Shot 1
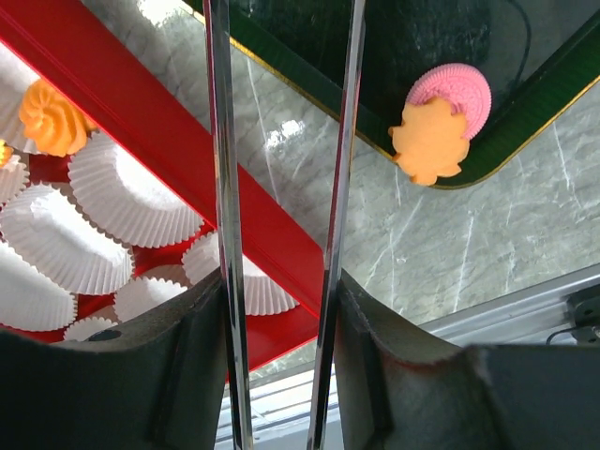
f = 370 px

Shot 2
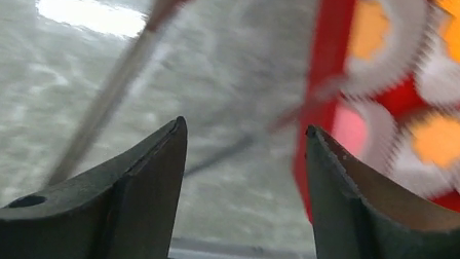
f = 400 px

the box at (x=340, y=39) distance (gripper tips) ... 10.0 centimeters
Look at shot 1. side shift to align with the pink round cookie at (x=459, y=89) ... 8.6 centimeters right
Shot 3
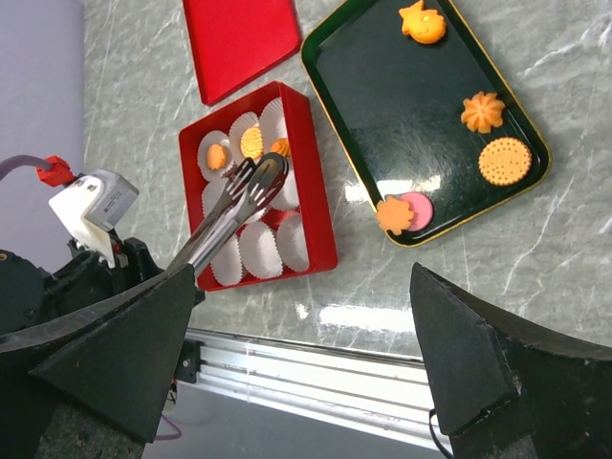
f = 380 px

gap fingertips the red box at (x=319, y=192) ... 34.4 centimeters
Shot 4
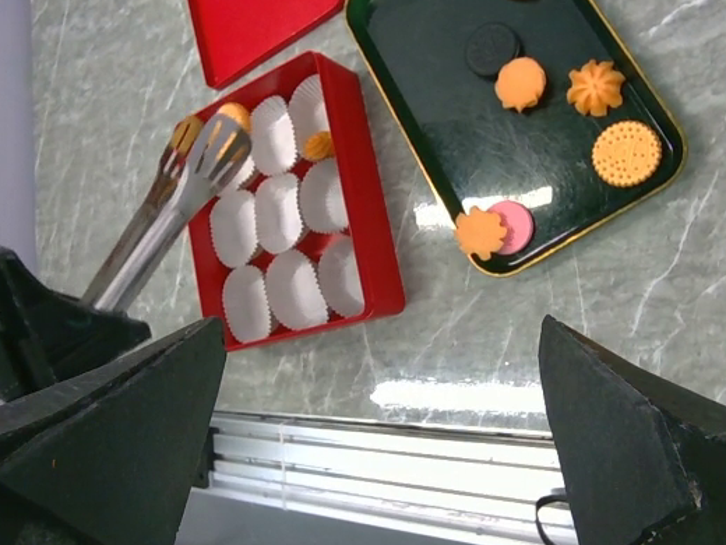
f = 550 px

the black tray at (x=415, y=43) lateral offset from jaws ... 1.9 centimeters right
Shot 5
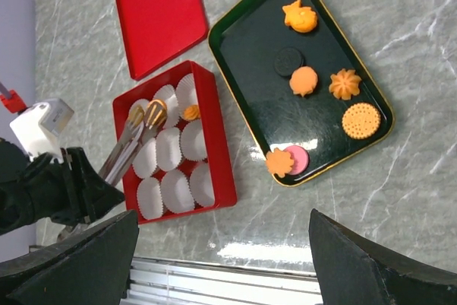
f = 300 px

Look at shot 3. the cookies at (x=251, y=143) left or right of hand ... left
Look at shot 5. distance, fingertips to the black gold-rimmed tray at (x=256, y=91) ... 38.1 centimeters
